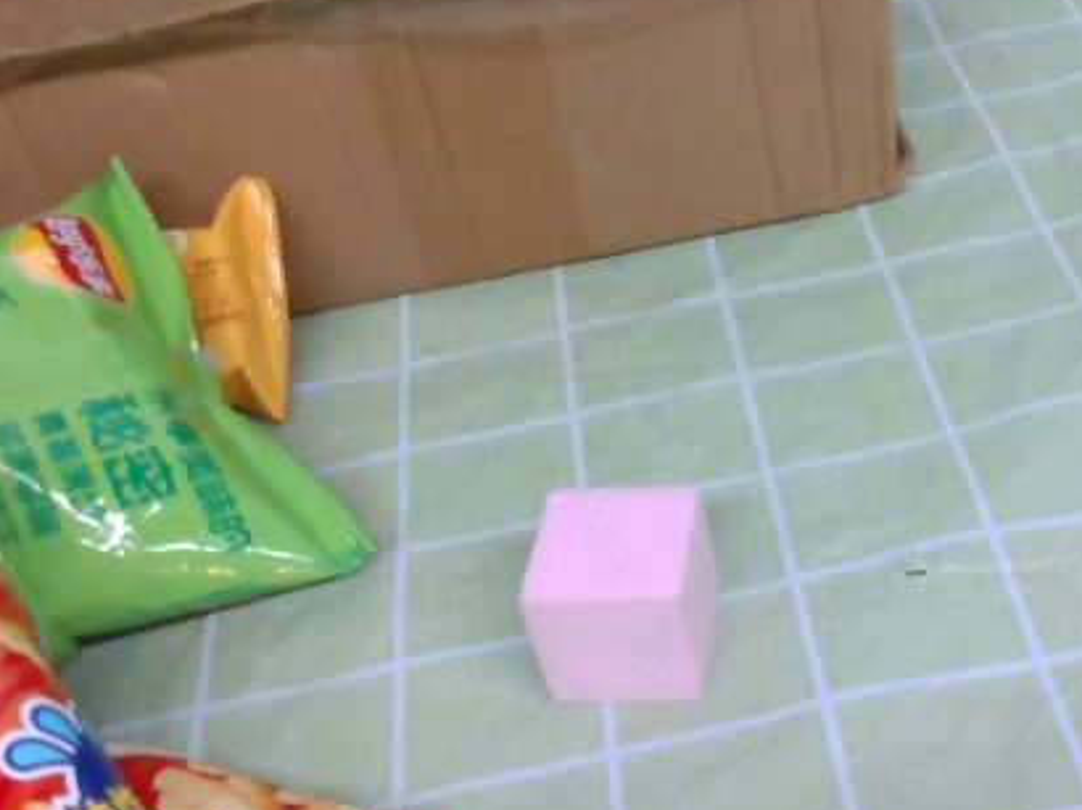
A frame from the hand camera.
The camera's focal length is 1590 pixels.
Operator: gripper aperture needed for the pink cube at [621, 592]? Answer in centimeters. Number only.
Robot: 4.7
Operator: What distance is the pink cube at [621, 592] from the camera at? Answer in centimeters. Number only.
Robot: 35.2
